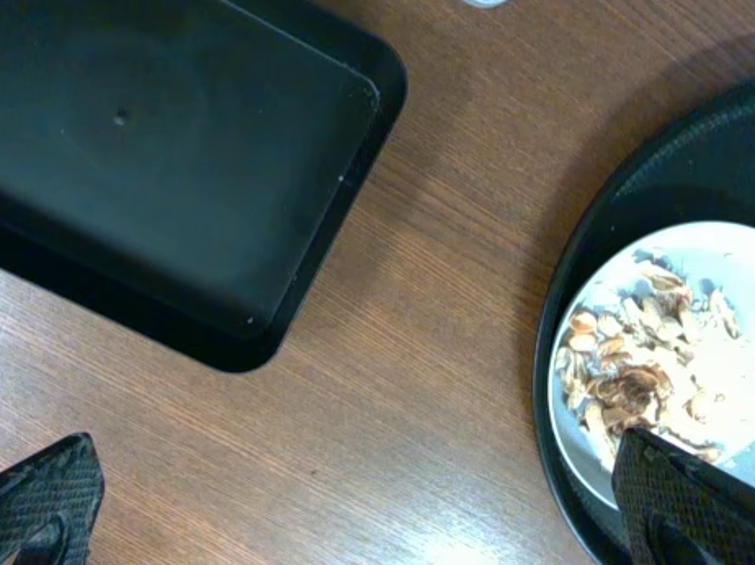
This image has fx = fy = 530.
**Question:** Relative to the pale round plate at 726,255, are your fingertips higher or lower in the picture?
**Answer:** lower

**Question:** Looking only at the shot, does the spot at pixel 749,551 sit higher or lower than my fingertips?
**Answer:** lower

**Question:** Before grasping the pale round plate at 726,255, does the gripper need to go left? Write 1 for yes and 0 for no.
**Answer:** 0

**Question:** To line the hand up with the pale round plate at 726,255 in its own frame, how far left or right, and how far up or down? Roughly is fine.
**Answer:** right by 22 cm; down by 6 cm

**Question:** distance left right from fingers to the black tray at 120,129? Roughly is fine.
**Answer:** left by 13 cm

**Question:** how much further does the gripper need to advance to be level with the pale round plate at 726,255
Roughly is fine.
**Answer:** roughly 22 cm

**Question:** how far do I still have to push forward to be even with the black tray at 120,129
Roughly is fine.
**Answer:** roughly 23 cm

